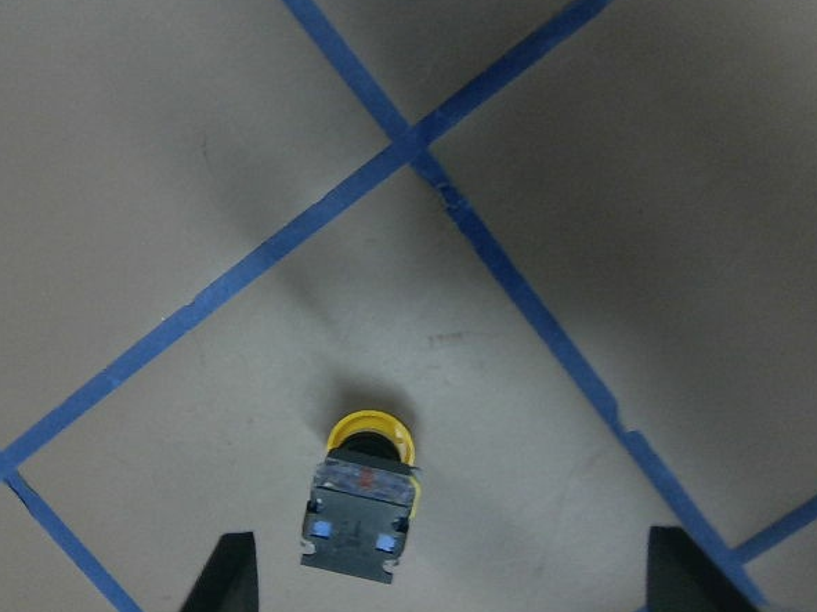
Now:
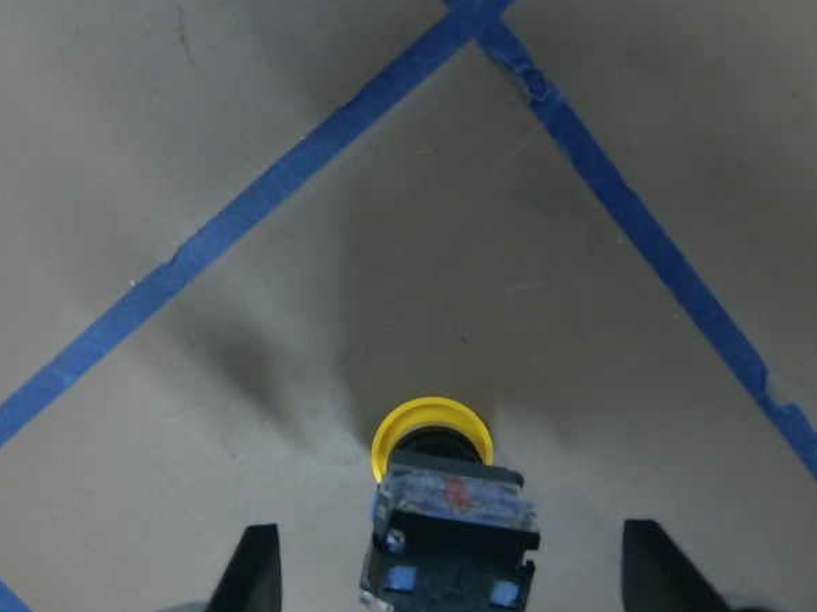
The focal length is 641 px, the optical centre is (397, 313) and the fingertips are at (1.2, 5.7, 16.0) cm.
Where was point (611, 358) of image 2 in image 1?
[502, 390]
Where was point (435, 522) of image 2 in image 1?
[344, 495]
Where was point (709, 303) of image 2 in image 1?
[575, 354]
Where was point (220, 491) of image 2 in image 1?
[219, 467]
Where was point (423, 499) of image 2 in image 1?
[340, 481]
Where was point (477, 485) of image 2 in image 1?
[381, 474]
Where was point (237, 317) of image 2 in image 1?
[235, 346]
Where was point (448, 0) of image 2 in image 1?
[391, 136]
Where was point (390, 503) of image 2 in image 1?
[319, 482]
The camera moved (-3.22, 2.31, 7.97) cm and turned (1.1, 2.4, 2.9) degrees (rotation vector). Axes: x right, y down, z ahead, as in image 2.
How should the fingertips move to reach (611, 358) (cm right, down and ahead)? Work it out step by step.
Match in image 1: (502, 390)
Lens distortion: small
Corrected for the turn = (502, 390) rotated by (-1.1, -2.4, -2.9) degrees = (479, 397)
Shift in x = 479 − 611 = -132 px
Pixels from centre = 479 − 397 = 82 px
Depth = (focal length × move right − pixels from centre × move ahead) / shift = (641 × (-3.22) − 82 × 7.97) / (-132) = (-2064.02 − 653.54) / (-132) = -2717.56 / (-132) = 20.6 cm
Right of the camera = (x − centre x) × depth / focal length = (611 − 397) × 20.6 / 641 = 6.9 cm
Down from the camera = (y − centre y) × depth / focal length = (358 − 313) × 20.6 / 641 = 1.4 cm
Offset = (right, down, depth) − fingertips = (6.9, 1.4, 20.6) − (1.2, 5.7, 16.0) = (5.7, -4.3, 4.6) cm
Would closing now pinch that exact spot? no
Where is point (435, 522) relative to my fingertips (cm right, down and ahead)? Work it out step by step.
Match in image 1: (344, 495)
Lens distortion: small
Corrected for the turn = (344, 495) rotated by (-1.1, -2.4, -2.9) degrees = (326, 512)
Shift in x = 326 − 435 = -109 px
Pixels from centre = 326 − 397 = -71 px
Depth = (focal length × move right − pixels from centre × move ahead) / shift = (641 × (-3.22) − (-71) × 7.97) / (-109) = (-2064.02 − (-565.87)) / (-109) = -1498.15 / (-109) = 13.7 cm
Right of the camera = (x − centre x) × depth / focal length = (435 − 397) × 13.7 / 641 = 0.8 cm
Down from the camera = (y − centre y) × depth / focal length = (522 − 313) × 13.7 / 641 = 4.5 cm
Offset = (right, down, depth) − fingertips = (0.8, 4.5, 13.7) − (1.2, 5.7, 16.0) = (-0.4, -1.2, -2.3) cm
Would closing now pinch that exact spot? maybe
